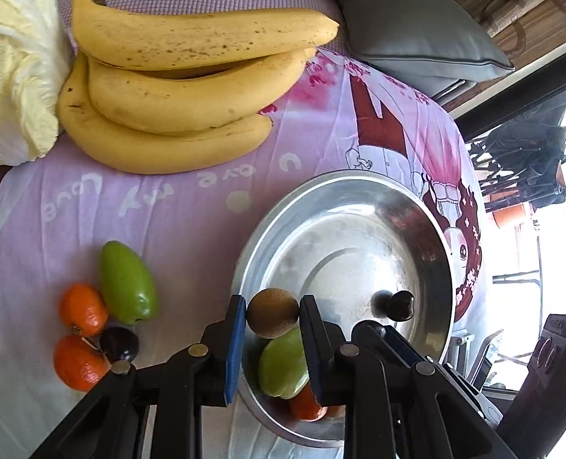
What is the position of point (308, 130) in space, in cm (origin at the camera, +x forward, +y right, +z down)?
(23.3, 2.5, -9.6)

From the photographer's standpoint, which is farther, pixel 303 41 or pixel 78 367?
pixel 303 41

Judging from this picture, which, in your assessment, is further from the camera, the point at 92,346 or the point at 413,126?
the point at 413,126

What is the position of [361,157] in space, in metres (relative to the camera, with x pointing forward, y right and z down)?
(0.251, 0.083, -0.076)

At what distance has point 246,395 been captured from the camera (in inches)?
5.37

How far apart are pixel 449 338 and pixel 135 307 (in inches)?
11.45

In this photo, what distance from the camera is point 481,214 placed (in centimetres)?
33.3

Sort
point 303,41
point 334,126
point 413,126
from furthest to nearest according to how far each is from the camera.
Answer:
point 413,126 → point 334,126 → point 303,41

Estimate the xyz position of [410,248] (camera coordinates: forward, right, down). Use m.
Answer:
(0.243, 0.134, 0.019)

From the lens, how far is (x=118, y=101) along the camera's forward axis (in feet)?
0.373

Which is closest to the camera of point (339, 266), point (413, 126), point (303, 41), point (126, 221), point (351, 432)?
point (351, 432)

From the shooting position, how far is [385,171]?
0.855 ft

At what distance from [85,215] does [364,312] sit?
24.7 centimetres

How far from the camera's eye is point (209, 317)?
0.546 ft

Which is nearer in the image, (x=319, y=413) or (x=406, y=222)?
(x=319, y=413)

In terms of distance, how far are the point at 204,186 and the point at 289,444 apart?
0.231 m

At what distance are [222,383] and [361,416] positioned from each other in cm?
4.3

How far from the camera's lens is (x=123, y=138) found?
0.457 ft

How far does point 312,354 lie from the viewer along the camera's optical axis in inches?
3.37

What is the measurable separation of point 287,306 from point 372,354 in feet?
0.178

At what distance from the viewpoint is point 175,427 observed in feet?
0.144

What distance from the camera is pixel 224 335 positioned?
0.090 meters

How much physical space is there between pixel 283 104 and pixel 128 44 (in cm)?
16.4
